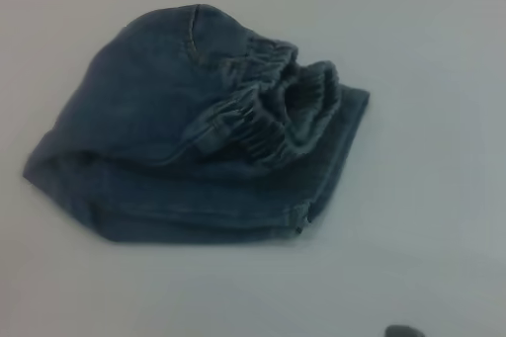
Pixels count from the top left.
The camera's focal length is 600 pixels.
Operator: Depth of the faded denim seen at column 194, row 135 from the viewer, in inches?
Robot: 19.7 inches
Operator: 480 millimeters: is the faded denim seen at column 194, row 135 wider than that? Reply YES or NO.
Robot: NO
